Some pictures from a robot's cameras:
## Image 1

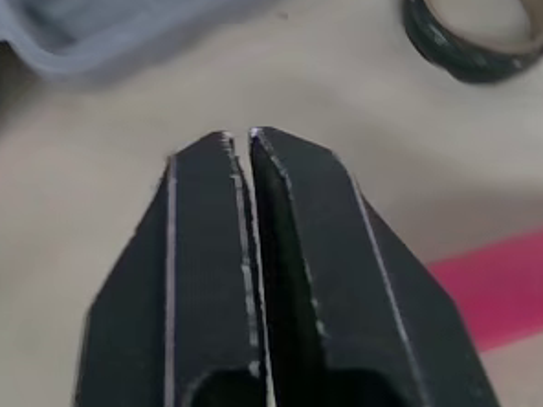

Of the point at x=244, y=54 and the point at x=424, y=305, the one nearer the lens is the point at x=424, y=305.
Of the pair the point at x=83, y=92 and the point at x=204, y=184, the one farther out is the point at x=83, y=92.
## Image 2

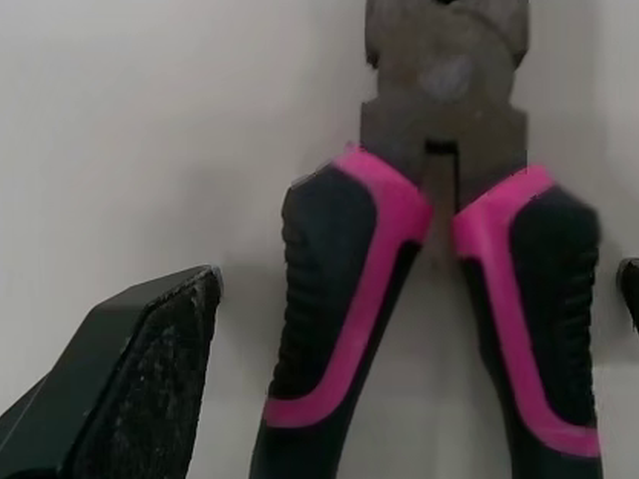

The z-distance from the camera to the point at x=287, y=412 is 9.1 centimeters.
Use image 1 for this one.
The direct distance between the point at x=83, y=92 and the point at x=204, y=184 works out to 11.5 centimeters.
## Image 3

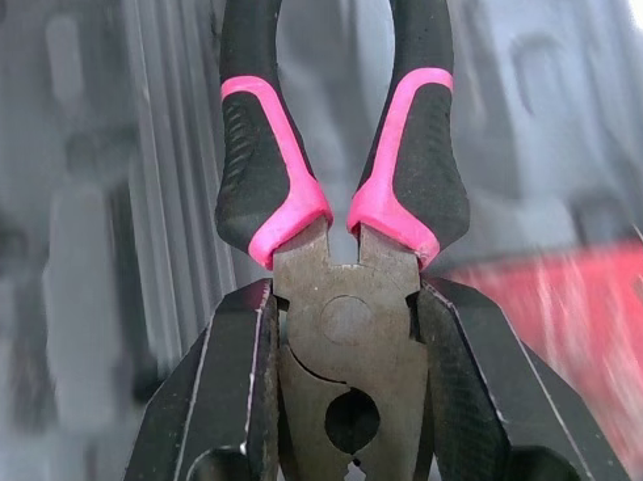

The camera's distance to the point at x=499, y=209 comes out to 14.8 centimeters.
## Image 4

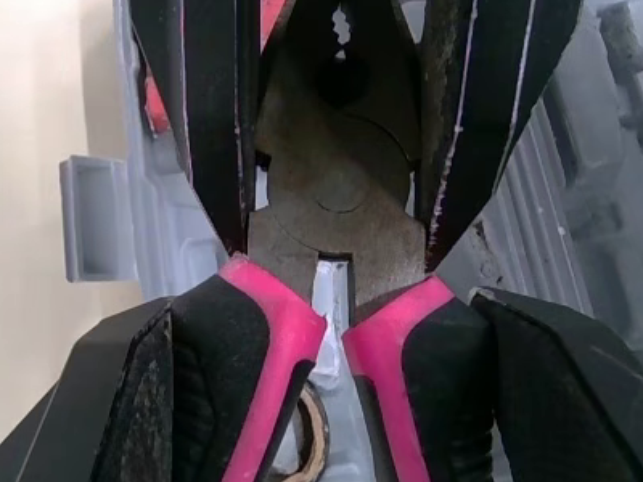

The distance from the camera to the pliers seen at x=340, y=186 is 9.3 centimeters.
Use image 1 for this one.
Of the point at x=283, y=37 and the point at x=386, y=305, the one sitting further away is the point at x=283, y=37.
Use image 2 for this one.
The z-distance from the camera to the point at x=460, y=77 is 9.1 centimeters.
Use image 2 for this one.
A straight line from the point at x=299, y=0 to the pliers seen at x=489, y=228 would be 5.6 centimeters long.
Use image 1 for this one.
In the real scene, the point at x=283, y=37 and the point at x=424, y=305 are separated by 14.8 centimeters, point to point.
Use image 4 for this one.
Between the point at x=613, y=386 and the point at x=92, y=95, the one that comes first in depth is the point at x=613, y=386.
